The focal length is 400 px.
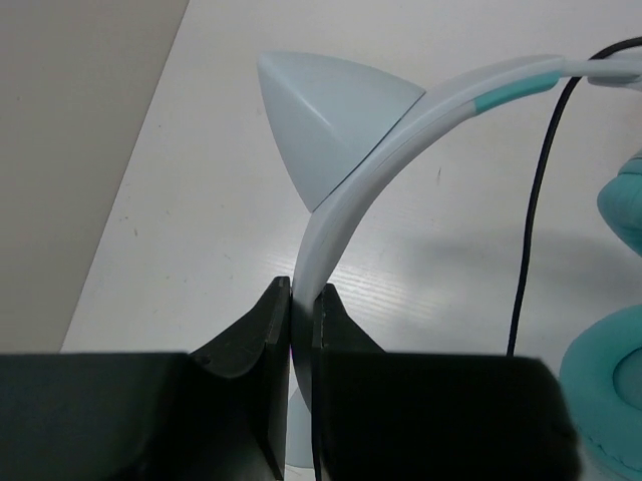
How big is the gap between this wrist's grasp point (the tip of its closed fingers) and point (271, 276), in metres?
0.26

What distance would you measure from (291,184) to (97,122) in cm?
23.3

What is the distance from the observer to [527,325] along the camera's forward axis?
0.33 metres

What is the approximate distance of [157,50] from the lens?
48.9 cm

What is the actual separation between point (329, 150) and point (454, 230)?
27.8 cm

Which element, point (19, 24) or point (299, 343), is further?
point (19, 24)

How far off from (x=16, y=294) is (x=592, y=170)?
1.854 ft

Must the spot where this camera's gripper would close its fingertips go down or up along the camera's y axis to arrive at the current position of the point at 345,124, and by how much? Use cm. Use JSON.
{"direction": "up", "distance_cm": 5.0}

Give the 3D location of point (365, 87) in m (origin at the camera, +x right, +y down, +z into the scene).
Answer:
(0.013, -0.045, 0.112)

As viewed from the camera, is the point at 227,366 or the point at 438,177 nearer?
the point at 227,366

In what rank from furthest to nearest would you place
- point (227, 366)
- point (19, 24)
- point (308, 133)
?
point (19, 24) → point (308, 133) → point (227, 366)

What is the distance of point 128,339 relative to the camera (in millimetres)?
440

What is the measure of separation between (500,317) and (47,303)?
0.47 m

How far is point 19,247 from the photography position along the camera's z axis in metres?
0.39

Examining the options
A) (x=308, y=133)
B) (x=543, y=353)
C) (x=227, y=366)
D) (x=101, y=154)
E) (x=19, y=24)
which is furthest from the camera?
(x=101, y=154)

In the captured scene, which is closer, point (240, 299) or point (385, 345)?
point (385, 345)

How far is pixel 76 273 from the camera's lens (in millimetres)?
461

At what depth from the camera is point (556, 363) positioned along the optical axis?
320 millimetres

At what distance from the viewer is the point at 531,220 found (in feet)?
1.13

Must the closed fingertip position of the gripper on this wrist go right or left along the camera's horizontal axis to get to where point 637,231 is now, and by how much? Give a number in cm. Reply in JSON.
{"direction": "right", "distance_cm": 11.7}

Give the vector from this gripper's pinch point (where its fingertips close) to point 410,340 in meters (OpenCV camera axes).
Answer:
(0.087, 0.070, 0.206)

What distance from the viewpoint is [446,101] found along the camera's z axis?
10.3 cm

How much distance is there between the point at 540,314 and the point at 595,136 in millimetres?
164

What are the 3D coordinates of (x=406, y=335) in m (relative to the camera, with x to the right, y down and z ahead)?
(0.078, 0.083, 0.357)

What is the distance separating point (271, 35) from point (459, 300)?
36.5 cm

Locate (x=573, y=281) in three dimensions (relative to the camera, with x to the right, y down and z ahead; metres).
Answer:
(0.211, 0.031, 0.327)

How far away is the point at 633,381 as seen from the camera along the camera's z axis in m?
0.15
